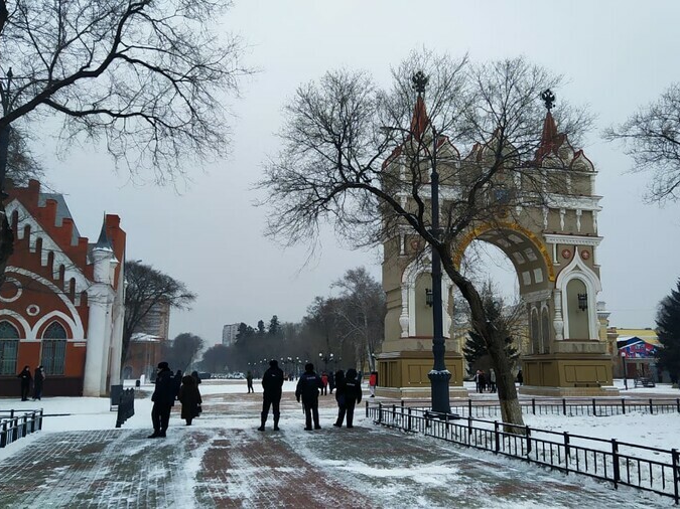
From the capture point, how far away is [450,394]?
116 ft

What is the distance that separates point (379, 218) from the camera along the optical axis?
18559 mm

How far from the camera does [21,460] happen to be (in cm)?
1190

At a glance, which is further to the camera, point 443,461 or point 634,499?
point 443,461

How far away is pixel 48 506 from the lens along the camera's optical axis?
8.09m

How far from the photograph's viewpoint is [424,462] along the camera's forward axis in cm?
1129

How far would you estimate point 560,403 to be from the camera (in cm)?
2814

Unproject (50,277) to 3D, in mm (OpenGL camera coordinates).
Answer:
(-16092, -1264, -36986)

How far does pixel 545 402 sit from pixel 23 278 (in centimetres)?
2794

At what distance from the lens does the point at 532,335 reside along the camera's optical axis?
3865 cm

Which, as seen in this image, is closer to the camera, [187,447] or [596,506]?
[596,506]

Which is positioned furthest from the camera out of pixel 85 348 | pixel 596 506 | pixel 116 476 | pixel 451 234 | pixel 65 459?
pixel 85 348

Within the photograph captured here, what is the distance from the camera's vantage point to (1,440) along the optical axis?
13.2m

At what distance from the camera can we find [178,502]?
8.21 m

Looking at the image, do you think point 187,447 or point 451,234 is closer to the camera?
point 187,447

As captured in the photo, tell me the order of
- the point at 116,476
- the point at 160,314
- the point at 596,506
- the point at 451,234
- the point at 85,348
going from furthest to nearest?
the point at 160,314 > the point at 85,348 > the point at 451,234 > the point at 116,476 > the point at 596,506

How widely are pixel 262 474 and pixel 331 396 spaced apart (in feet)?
92.3

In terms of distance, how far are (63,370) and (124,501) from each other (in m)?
30.4

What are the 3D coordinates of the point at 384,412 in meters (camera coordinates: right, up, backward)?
(1.32, -4.70, -19.05)

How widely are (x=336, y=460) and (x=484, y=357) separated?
48.7 metres

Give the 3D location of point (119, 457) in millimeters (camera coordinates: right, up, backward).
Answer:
(-4033, -3724, -12080)

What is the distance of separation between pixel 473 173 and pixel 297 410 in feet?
39.8

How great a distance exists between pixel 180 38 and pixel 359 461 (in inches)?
371
